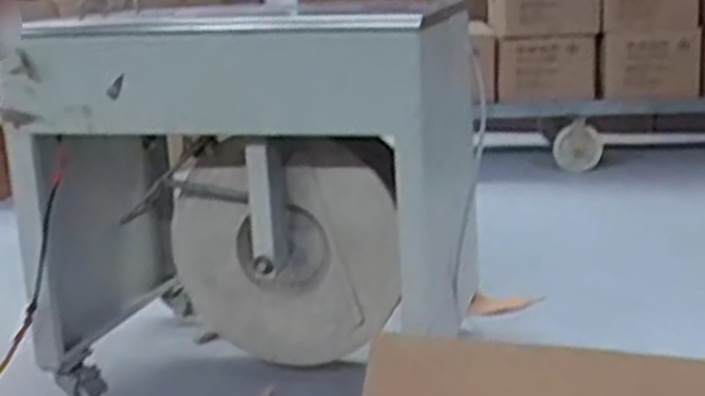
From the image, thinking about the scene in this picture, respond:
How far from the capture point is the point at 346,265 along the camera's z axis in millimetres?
1768

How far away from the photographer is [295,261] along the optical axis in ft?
5.87

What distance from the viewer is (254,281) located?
1.79 metres

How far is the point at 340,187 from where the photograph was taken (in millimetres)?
1687

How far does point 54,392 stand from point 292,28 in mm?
839

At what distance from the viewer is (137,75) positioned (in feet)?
5.16

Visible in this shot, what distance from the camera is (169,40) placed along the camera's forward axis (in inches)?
60.38

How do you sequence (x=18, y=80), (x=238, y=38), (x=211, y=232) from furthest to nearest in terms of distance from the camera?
(x=211, y=232), (x=18, y=80), (x=238, y=38)

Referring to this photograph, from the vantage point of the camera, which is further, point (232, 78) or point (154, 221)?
point (154, 221)

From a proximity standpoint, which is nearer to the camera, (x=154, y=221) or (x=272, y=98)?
(x=272, y=98)

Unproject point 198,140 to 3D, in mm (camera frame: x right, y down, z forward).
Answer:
(-277, -104, 1688)

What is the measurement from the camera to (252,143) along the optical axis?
162.2cm

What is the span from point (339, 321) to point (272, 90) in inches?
20.02

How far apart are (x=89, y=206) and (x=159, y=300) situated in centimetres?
32.3

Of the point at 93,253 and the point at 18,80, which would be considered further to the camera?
the point at 93,253

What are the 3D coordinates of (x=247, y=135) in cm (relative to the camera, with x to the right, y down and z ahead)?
(-18.1, -10.8, 161.0)

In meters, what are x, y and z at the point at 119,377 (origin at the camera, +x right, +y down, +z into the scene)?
(-0.451, 0.350, 1.838)

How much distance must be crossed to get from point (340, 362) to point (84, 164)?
0.66m

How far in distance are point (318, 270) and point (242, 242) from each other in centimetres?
15.4

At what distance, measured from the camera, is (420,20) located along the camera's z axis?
1431 mm

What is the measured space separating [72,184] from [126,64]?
1.480 feet

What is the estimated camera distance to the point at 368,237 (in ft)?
5.71

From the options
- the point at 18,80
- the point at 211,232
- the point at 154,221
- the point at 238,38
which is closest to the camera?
the point at 238,38
